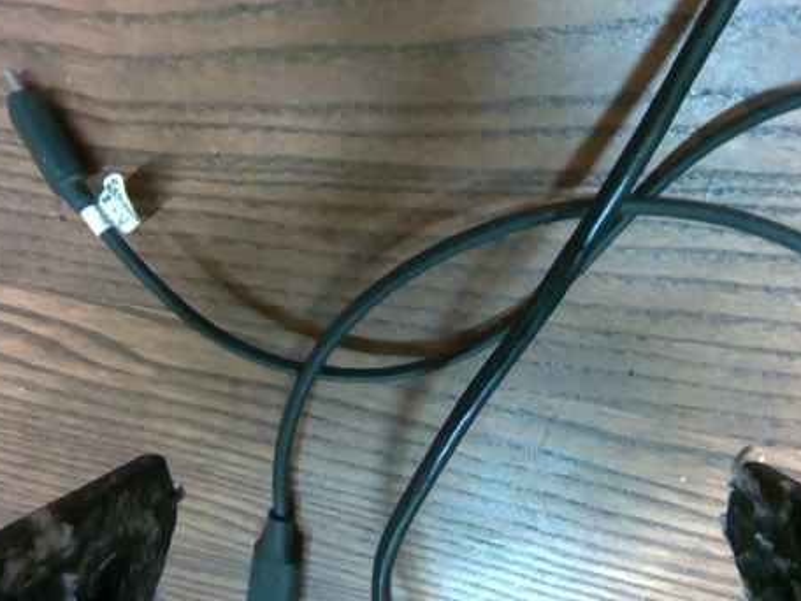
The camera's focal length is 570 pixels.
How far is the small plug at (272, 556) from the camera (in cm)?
14.9
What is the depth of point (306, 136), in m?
0.128
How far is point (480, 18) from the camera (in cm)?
11.8
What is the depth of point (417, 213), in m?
0.131
